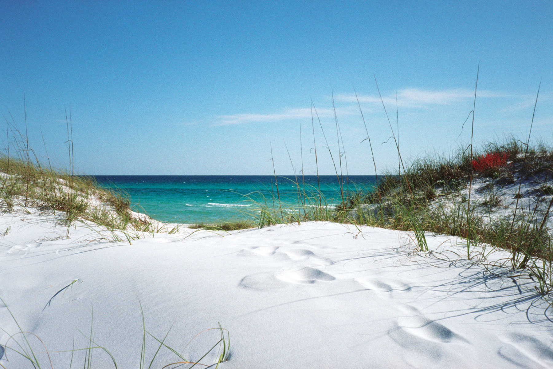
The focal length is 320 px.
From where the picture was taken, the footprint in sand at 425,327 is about 1.5 m away.
